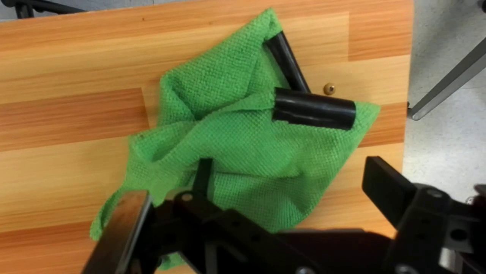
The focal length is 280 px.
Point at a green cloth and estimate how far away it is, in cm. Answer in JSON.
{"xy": [281, 159], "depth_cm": 18.5}
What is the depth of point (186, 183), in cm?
17.8
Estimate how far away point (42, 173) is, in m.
0.199
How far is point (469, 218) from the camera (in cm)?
10.9
